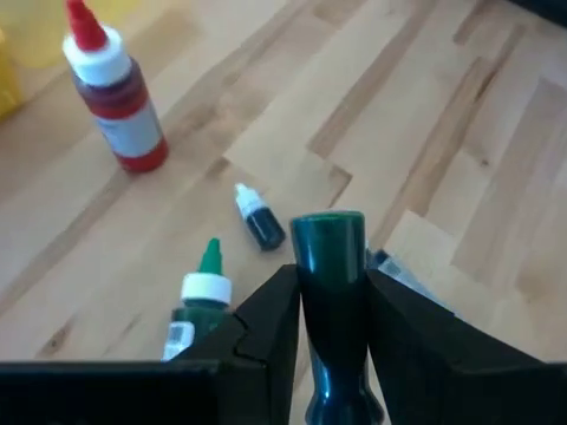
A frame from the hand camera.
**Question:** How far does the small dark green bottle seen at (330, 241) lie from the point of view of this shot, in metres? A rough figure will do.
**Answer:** Close to 0.09 m.

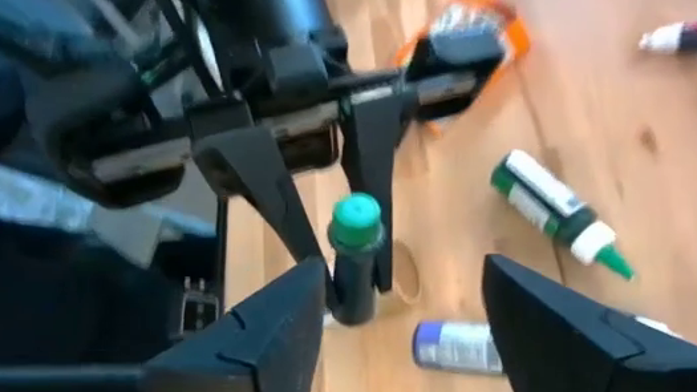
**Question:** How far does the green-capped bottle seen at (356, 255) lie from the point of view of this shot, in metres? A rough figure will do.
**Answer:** Close to 0.14 m.

